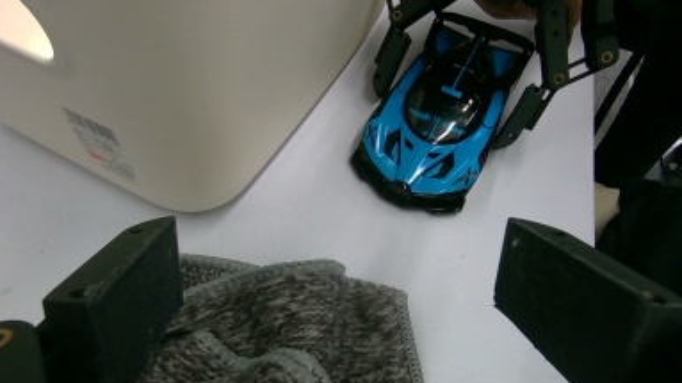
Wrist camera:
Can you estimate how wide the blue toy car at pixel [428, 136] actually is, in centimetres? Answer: 6.6 cm
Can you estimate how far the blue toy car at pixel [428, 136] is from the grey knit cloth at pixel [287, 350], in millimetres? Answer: 141 mm
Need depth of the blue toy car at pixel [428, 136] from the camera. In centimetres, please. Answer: 21.3 cm
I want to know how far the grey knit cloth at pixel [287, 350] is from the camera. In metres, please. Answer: 0.130 m
